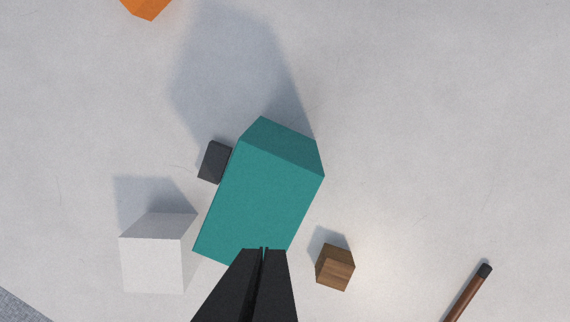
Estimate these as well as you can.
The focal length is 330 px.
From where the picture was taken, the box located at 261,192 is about 0.18 metres away.
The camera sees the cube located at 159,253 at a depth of 0.25 metres.
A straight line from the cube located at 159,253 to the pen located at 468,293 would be 0.26 metres long.
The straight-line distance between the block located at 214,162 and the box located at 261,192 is 0.10 metres.
